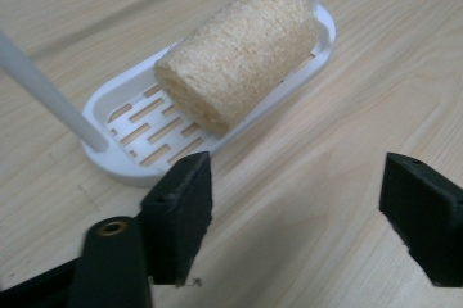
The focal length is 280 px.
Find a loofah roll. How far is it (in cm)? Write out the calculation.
Pixel: (220, 71)
Edge pixels: (210, 18), (274, 85)
Span in pixels = √((274 − 210)² + (85 − 18)²) = 93 px
True span ≈ 4.3 cm
Depth = focal length × true span / span in pixels = 280 × 4.3 / 93 = 12.9 cm
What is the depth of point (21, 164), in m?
0.143
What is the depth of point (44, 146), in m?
0.148
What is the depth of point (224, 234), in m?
0.137
